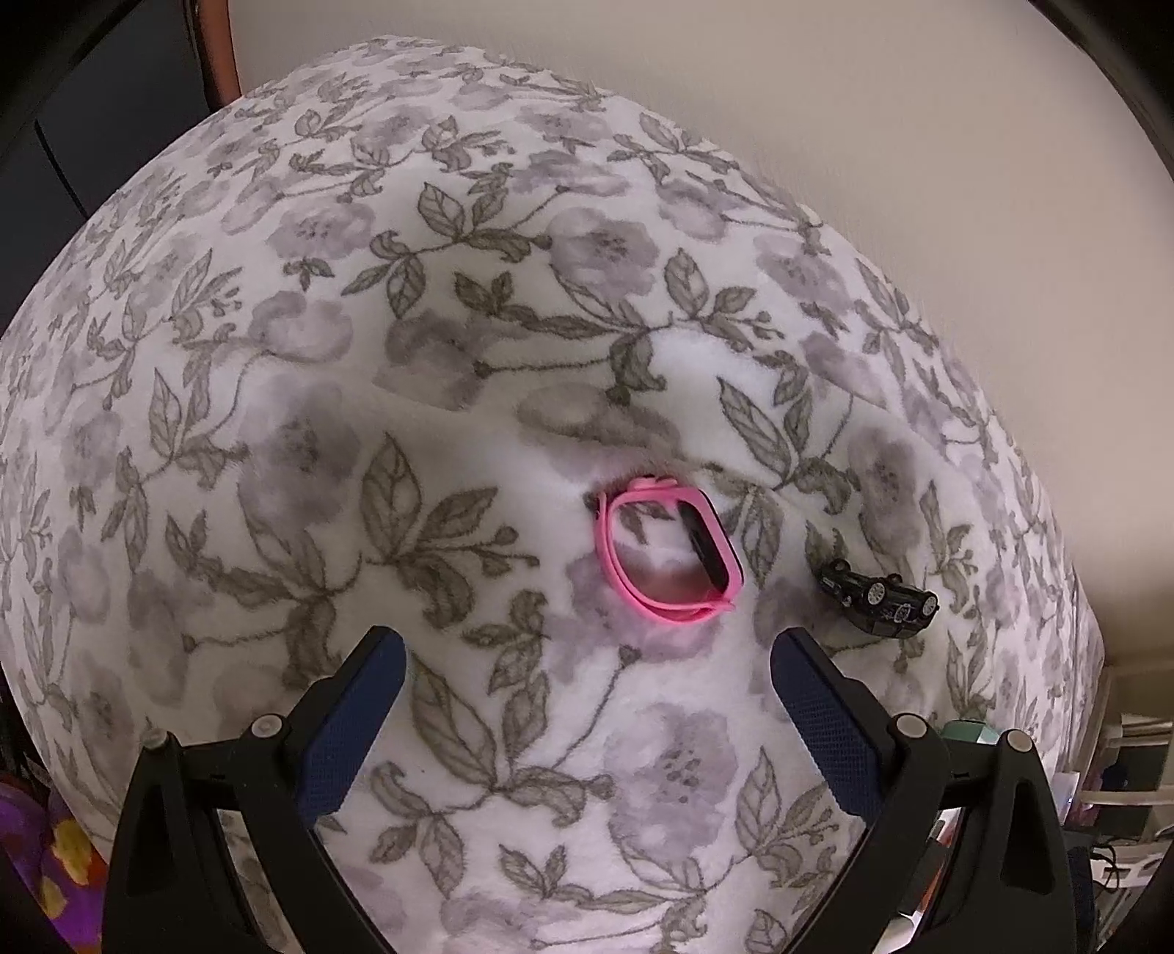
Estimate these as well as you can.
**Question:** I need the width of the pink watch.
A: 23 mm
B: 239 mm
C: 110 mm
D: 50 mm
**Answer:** D

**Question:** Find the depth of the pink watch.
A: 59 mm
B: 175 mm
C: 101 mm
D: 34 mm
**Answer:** B

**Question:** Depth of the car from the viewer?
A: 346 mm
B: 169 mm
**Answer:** B

